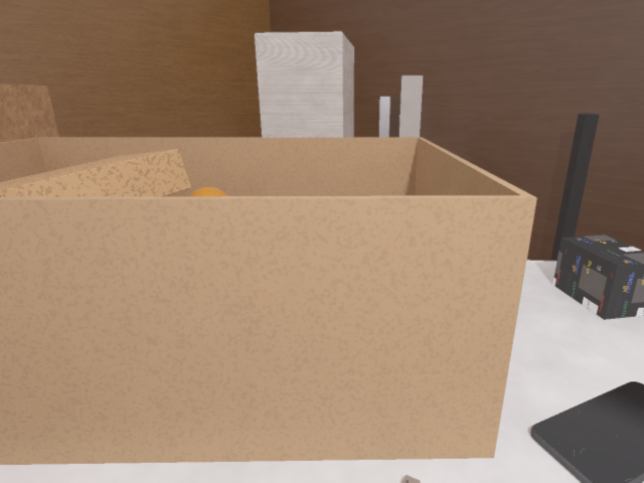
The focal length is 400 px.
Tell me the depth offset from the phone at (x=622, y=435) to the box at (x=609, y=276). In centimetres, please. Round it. 17
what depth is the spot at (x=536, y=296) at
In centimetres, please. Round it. 58
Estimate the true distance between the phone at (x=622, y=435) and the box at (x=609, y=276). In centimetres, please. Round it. 24
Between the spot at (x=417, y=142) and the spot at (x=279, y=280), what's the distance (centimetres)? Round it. 43
